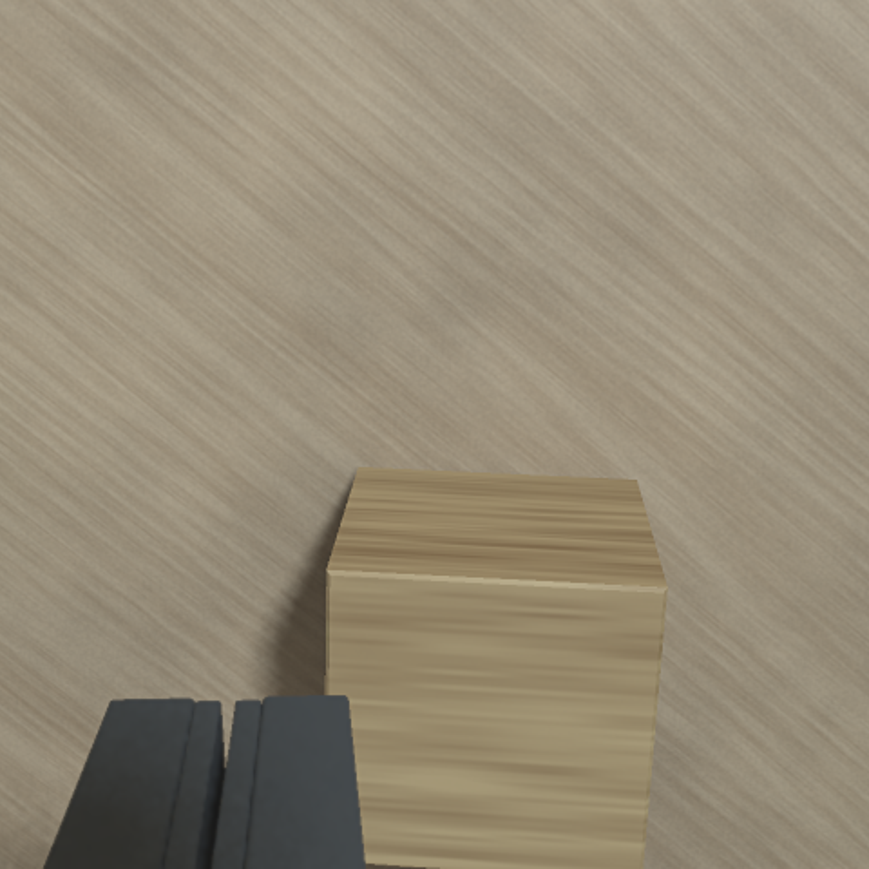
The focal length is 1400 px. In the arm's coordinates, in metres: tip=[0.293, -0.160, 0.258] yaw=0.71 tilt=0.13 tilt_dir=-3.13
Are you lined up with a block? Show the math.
Block: at (498, 667)
Where the gripper would land: (394, 321)
Error right in the picture ≈ 0.020 m
Error up in the picture ≈ -0.043 m
Picture right, in the arm's axes = (cos(yaw), sin(yaw)) = (cos(0.71), sin(0.71)) = (0.758, 0.652)
Picture up, in the arm's axes = (-sin(yaw), cos(yaw)) = (-0.652, 0.758)
Move = error right × picture right + error up × picture up = 0.020 × (0.758, 0.652) + (-0.043) × (-0.652, 0.758) = (0.043, -0.020) m
New position = tip + move = (0.293, -0.160) + (0.043, -0.020) = (0.336, -0.180) m
Distance to move = √(0.043² + (-0.020)²) = 0.047 m
Lined up (within 0.02 m)? 0.047 ≥ 0.02, so no
